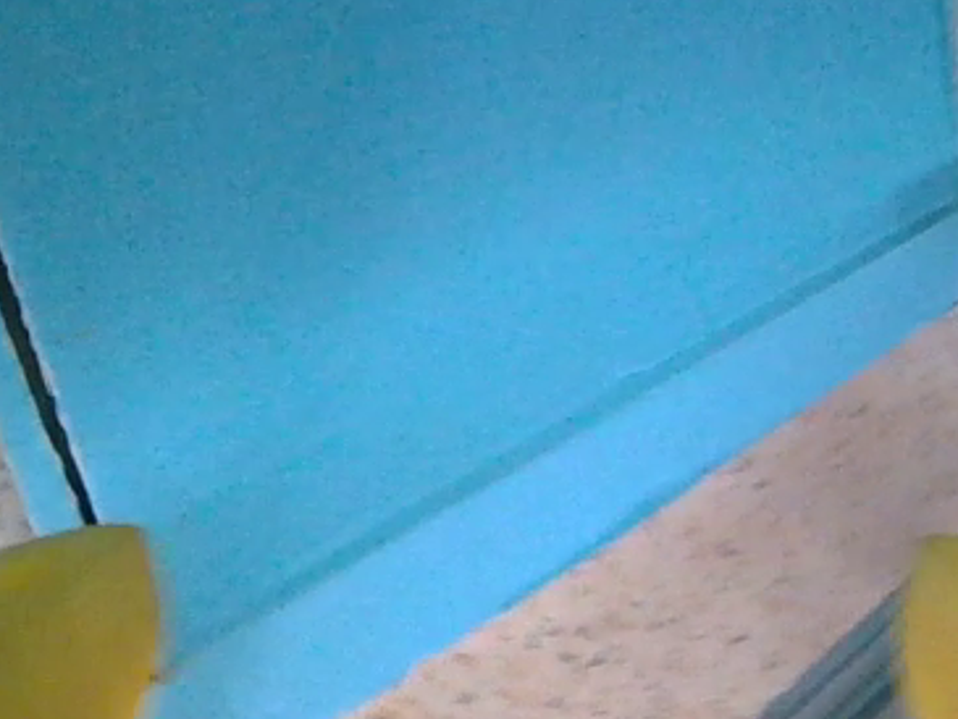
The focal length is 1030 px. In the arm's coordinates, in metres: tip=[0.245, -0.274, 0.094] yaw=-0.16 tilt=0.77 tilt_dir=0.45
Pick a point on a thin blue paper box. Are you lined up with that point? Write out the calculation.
Thin blue paper box: at (392, 3)
Spot straight below the gripper: (275, 447)
Error right in the picture ≈ 0.018 m
Error up in the picture ≈ 0.060 m
Picture right, in the arm's axes = (cos(yaw), sin(yaw)) = (cos(-0.16), sin(-0.16)) = (0.987, -0.159)
Picture up, in the arm's axes = (-sin(yaw), cos(yaw)) = (0.159, 0.987)
Move = error right × picture right + error up × picture up = 0.018 × (0.987, -0.159) + 0.060 × (0.159, 0.987) = (0.027, 0.056) m
New position = tip + move = (0.245, -0.274) + (0.027, 0.056) = (0.272, -0.218) m
Length of the move = √(0.027² + 0.056²) = 0.062 m
Lined up (within 0.02 m)? 0.062 ≥ 0.02, so no
